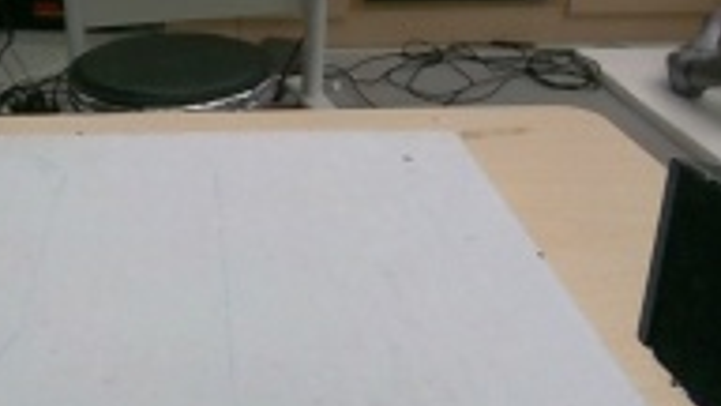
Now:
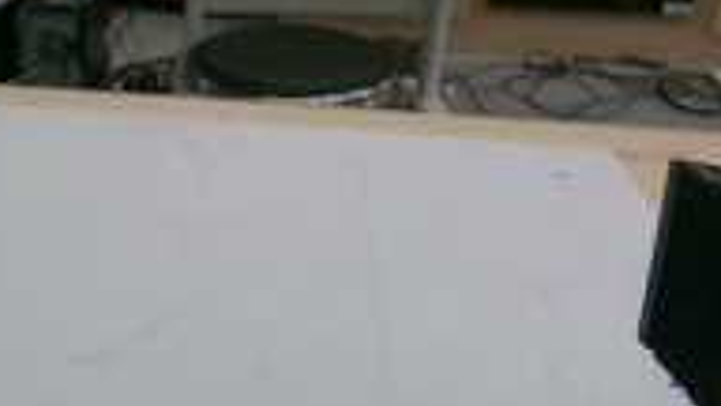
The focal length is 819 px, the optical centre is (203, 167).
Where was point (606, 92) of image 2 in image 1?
[481, 75]
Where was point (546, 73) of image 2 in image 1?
[424, 61]
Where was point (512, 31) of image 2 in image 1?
[389, 24]
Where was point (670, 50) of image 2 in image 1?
[535, 31]
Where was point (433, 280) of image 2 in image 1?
[282, 272]
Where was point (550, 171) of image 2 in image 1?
[396, 155]
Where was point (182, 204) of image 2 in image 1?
[34, 223]
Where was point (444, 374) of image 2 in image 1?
[290, 362]
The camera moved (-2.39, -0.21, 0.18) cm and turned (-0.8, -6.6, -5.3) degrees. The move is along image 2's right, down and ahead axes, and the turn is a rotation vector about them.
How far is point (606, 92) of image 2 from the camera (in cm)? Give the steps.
Match in image 1: (481, 75)
Lens distortion: small
With the camera's turn undone = (481, 75) rotated by (0.8, 6.6, 5.3) degrees = (600, 91)
Shift in x = 600 - 606 = -6 px, too small to triangulate
Depth by eye ≈ 232.2 cm
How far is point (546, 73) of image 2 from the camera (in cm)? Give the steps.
Match in image 1: (424, 61)
Lens distortion: small
With the camera's turn undone = (424, 61) rotated by (0.8, 6.6, 5.3) degrees = (539, 71)
Shift in x = 539 - 546 = -7 px, too small to triangulate
Depth by eye ≈ 244.7 cm
